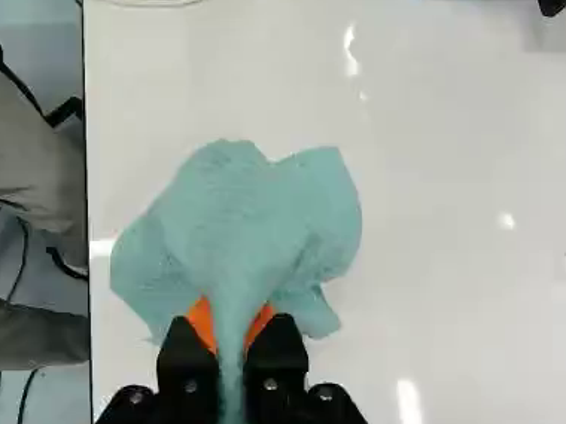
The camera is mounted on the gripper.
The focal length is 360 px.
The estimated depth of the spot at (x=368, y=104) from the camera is 38.8 cm.
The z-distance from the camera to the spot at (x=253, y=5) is 40.0 cm.
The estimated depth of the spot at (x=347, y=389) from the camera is 30.6 cm.
